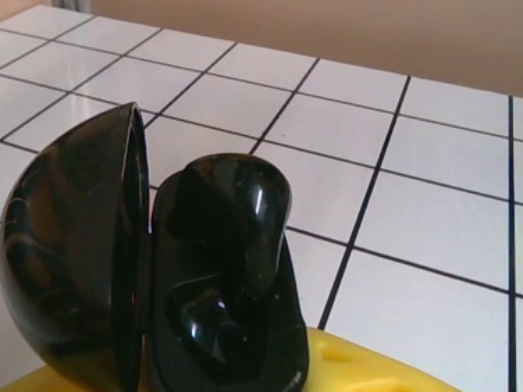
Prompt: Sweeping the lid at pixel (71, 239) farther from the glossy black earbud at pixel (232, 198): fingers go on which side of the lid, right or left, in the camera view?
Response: right

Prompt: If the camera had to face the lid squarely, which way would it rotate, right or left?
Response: left

